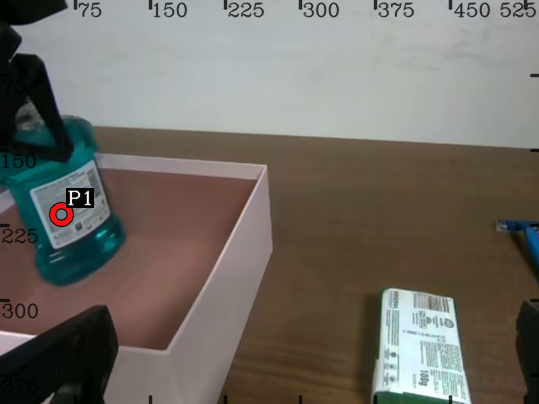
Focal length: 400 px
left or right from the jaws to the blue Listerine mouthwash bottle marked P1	Left
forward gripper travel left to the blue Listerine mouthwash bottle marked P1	20.1 cm
